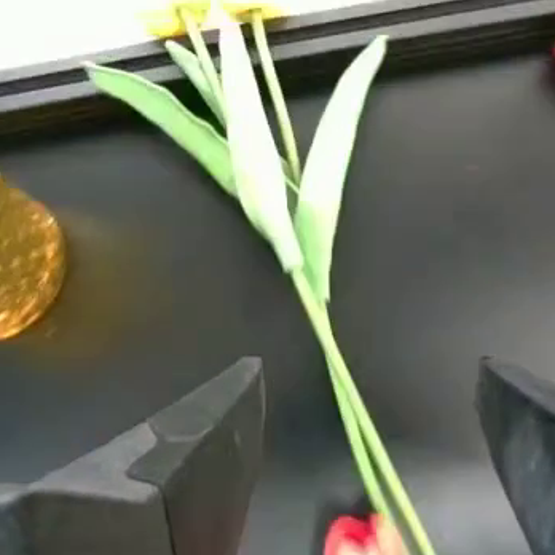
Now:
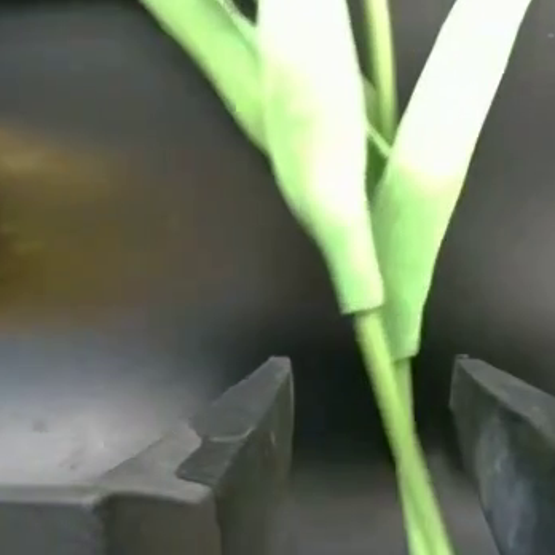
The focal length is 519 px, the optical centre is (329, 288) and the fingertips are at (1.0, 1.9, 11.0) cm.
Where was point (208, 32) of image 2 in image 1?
[200, 141]
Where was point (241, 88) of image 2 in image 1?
[219, 164]
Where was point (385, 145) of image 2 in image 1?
[295, 187]
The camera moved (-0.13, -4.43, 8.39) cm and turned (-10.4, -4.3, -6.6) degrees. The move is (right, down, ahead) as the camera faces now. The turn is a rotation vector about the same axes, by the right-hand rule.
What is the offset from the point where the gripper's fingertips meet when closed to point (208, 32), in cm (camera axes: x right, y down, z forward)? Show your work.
Same point in image 1: (200, 141)
Lens distortion: small
Corrected for the turn = (200, 141) rotated by (10.4, 4.3, 6.6) degrees = (257, 23)
Parallax in x = 257 - 208 = 49 px
Pixels from centre = 257 - 329 = -72 px
Depth = (focal length * move right - pixels from centre * move ahead) / parallax = (519 * (-0.13) - (-72) * 8.39) / 49 = (-67.47 - (-604.08)) / 49 = 536.61 / 49 = 11.0 cm
Right of the camera = (x - centre x) * depth / focal length = (208 - 329) * 11.0 / 519 = -2.6 cm
Down from the camera = (y - centre y) * depth / focal length = (32 - 288) * 11.0 / 519 = -5.4 cm
From the fingertips = (right, down, depth) - fingertips = (-2.6, -5.4, 11.0) - (1.0, 1.9, 11.0) = (-3.6, -7.3, 0.0) cm
Between the fingers? no
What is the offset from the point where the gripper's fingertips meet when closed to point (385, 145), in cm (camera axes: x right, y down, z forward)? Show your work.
Same point in image 1: (295, 187)
Lens distortion: small
Corrected for the turn = (295, 187) rotated by (10.4, 4.3, 6.6) degrees = (351, 84)
Parallax in y = 84 - 145 = -61 px
Pixels from centre = 84 - 288 = -204 px
Depth = (focal length * move down - pixels from centre * move ahead) / parallax = (519 * (-4.43) - (-204) * 8.39) / (-61) = (-2299.17 - (-1711.56)) / (-61) = -587.61 / (-61) = 9.6 cm
Right of the camera = (x - centre x) * depth / focal length = (385 - 329) * 9.6 / 519 = 1.0 cm
Down from the camera = (y - centre y) * depth / focal length = (145 - 288) * 9.6 / 519 = -2.6 cm
From the fingertips = (right, down, depth) - fingertips = (1.0, -2.6, 9.6) - (1.0, 1.9, 11.0) = (0.0, -4.5, -1.4) cm
Between the fingers? no
